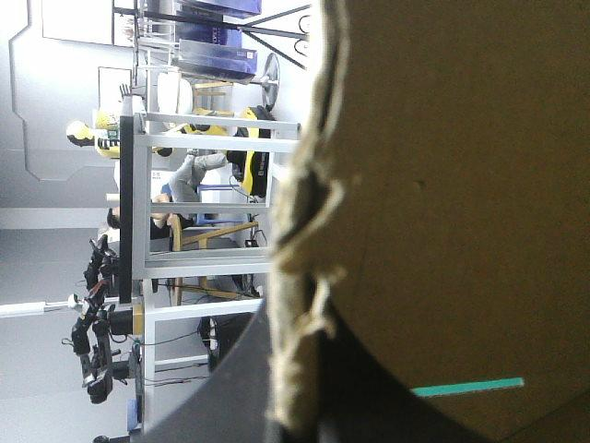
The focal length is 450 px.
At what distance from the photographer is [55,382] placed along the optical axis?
2.765m

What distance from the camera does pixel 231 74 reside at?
2028 millimetres

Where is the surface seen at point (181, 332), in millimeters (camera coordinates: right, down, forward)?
(-565, 688, 2353)

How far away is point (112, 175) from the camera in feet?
14.793

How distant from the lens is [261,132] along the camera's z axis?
2.982 m

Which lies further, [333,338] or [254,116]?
[254,116]

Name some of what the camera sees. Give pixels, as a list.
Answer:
- board [442,185]

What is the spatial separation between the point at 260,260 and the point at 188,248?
147.2 centimetres

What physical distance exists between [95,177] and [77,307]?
118.14 inches

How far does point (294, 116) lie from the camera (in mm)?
2863

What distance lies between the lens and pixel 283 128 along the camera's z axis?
2.779 m

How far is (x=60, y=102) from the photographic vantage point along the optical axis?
4.021 meters

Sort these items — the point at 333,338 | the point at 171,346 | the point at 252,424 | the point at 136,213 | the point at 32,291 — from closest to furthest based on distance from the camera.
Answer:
the point at 252,424 < the point at 333,338 < the point at 136,213 < the point at 171,346 < the point at 32,291

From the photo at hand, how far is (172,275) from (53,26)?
2.930m

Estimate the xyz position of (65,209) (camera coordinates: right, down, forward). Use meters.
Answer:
(-2.200, 0.100, 4.491)

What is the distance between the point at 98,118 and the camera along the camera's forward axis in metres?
2.248

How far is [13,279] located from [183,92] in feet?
6.479

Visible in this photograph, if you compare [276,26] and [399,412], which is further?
[276,26]
